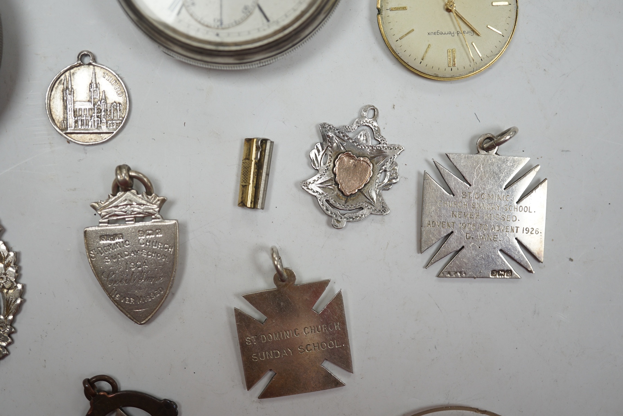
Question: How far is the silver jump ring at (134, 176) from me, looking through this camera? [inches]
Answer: The silver jump ring at (134, 176) sits about 4 inches away.

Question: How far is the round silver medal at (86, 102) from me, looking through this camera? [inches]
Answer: The round silver medal at (86, 102) sits about 4 inches away.

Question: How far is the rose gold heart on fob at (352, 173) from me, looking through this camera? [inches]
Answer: The rose gold heart on fob at (352, 173) sits about 4 inches away.

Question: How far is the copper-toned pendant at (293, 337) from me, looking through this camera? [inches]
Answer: The copper-toned pendant at (293, 337) sits about 4 inches away.

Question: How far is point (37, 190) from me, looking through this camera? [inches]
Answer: Point (37, 190) sits about 4 inches away.

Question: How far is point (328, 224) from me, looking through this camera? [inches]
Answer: Point (328, 224) sits about 4 inches away.

